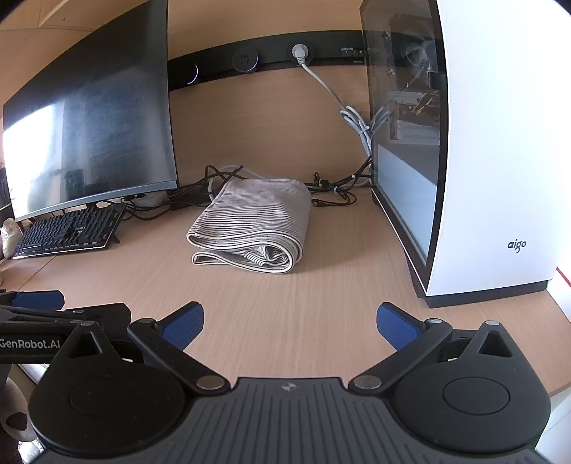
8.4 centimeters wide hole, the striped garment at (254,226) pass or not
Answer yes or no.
no
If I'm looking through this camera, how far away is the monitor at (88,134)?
It's roughly 413 millimeters from the lens.
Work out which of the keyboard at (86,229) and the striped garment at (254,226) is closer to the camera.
The striped garment, I think.
